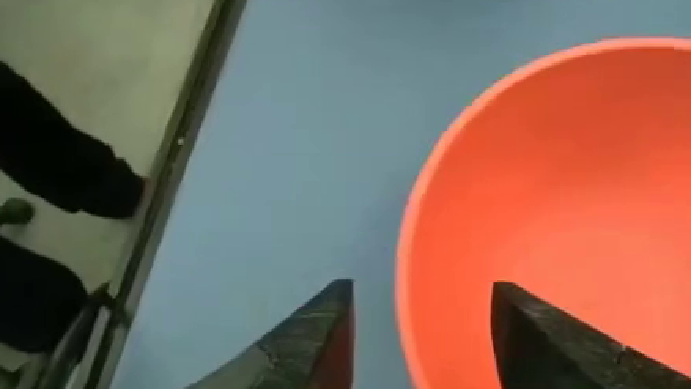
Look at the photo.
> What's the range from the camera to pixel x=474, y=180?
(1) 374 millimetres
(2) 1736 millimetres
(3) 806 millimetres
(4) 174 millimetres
(4)
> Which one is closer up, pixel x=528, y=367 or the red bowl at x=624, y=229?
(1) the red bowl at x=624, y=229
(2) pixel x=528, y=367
(2)
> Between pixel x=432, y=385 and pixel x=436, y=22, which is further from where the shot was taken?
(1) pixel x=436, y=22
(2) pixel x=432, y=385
(1)
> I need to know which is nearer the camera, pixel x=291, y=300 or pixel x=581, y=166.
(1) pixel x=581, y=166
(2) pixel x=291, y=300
(1)
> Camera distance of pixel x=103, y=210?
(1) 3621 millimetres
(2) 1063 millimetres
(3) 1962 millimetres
(2)
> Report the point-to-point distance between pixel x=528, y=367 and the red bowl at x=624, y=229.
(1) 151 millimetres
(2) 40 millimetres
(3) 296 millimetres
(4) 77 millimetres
(1)
